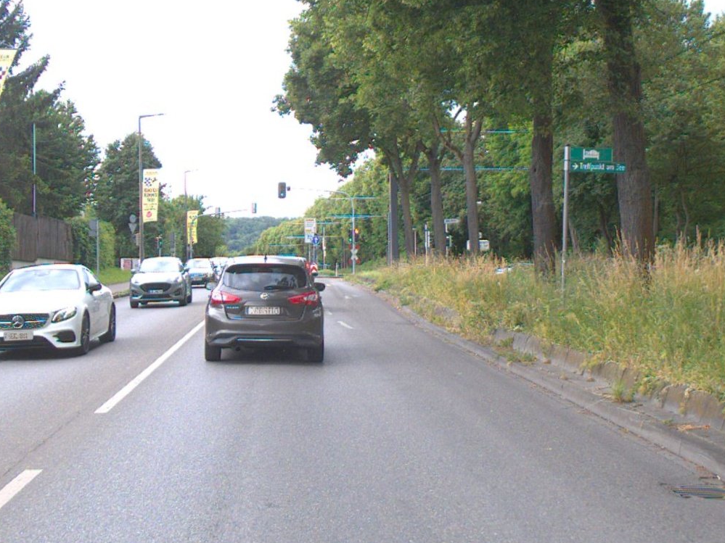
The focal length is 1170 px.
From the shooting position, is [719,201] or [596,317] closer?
[596,317]

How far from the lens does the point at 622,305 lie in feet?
44.9

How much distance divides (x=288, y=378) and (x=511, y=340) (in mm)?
5109

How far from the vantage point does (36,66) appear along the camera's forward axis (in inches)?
2383

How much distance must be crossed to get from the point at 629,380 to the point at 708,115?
4145cm

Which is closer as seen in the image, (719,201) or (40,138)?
(719,201)

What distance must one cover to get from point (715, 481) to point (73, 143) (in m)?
67.7

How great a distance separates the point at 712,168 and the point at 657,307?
4618 cm

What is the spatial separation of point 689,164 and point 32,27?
32.6 metres

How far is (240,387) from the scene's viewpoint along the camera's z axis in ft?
45.5

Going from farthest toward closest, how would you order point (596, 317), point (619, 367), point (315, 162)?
point (315, 162) → point (596, 317) → point (619, 367)

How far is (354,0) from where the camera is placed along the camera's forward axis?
64.8 ft

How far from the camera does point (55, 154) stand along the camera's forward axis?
7203cm

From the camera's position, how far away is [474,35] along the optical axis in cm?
1859

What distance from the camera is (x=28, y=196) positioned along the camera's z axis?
58620 mm

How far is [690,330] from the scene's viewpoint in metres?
12.4

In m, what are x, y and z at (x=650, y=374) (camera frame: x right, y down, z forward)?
(2.91, 0.99, 12.04)

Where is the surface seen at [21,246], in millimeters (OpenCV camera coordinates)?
(-15470, -1069, 52508)

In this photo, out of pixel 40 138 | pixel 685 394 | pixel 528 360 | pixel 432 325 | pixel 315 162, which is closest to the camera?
pixel 685 394

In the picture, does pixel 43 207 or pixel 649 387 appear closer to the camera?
pixel 649 387

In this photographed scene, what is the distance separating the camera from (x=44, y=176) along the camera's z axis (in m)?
59.5

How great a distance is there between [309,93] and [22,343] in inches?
1359

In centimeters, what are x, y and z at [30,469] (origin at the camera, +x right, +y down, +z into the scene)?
(-240, 136, 838)
